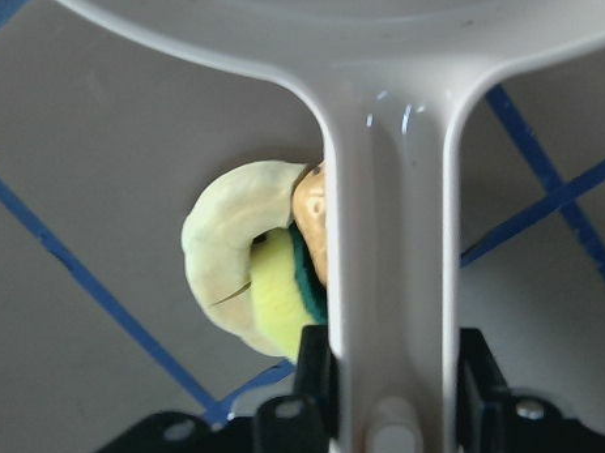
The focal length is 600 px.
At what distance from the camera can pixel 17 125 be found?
295 mm

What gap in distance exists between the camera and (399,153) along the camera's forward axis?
0.142 metres

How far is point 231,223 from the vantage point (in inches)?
10.53

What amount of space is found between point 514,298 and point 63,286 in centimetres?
23.4

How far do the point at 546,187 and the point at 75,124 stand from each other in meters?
0.228

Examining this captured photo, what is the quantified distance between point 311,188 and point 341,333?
0.096 m

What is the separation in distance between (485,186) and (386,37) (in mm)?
151

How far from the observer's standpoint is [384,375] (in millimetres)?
146

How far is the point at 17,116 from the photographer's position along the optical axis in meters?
0.294

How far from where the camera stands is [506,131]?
0.924 feet

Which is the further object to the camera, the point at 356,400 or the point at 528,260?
the point at 528,260

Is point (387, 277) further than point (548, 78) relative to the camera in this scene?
No

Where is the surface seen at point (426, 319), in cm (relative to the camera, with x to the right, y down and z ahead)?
(3.0, 2.2, 14.4)

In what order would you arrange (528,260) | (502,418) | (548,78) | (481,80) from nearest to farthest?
(502,418), (481,80), (548,78), (528,260)

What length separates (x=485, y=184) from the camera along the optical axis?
0.292 m

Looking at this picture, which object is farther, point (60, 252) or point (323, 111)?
point (60, 252)

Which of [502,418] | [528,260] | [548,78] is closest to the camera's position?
[502,418]

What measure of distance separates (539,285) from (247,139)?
0.166 m

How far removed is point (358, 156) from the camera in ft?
0.466

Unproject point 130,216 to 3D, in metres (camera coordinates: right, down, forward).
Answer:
(-0.085, -0.005, 0.306)

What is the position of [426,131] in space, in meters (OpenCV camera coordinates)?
(0.029, -0.022, 0.141)

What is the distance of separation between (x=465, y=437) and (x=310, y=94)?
0.086 meters

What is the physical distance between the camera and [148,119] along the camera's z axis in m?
0.290
